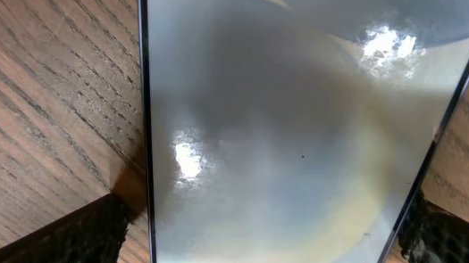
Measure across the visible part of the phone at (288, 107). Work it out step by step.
Actual size ≈ 8.5 cm
Edges: (144, 107), (454, 107)
Size in pixels = 454 − 144 = 310 px
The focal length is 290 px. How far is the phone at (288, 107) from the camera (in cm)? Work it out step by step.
Depth = focal length × actual size / size in pixels = 290 × 8.5 / 310 = 8.0 cm
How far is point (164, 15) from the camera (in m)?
0.070
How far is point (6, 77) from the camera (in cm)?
7.7
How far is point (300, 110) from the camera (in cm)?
8.0
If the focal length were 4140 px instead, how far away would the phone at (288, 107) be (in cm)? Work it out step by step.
Depth = focal length × actual size / size in pixels = 4140 × 8.5 / 310 = 113.5 cm
